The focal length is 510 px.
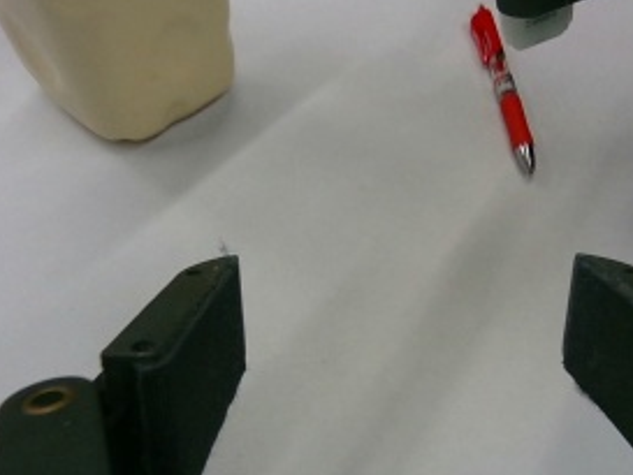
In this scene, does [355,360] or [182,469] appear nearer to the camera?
[182,469]

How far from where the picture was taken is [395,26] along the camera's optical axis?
333 millimetres

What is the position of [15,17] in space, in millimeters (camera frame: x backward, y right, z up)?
(-224, -124, 91)

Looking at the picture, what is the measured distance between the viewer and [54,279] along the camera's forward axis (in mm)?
221

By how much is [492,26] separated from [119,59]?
8.95 inches

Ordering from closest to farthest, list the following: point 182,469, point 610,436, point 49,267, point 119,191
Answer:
1. point 182,469
2. point 610,436
3. point 49,267
4. point 119,191

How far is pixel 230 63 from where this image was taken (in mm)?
269

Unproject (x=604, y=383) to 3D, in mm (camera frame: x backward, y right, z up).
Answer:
(-86, 52, -27)

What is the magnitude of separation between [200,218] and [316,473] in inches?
4.88

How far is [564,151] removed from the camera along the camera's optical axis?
0.274m

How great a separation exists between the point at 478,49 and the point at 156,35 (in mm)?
202

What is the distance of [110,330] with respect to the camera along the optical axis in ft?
0.684

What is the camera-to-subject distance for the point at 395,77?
30.4 cm

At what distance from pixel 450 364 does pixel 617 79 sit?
0.238 meters

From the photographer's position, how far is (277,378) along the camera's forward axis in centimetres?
19.8

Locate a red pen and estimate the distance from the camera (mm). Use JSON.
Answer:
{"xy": [504, 84], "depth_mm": 289}

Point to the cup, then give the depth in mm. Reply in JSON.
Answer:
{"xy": [124, 45], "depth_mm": 213}

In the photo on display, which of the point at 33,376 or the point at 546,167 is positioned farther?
the point at 546,167

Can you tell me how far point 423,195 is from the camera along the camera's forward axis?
253mm
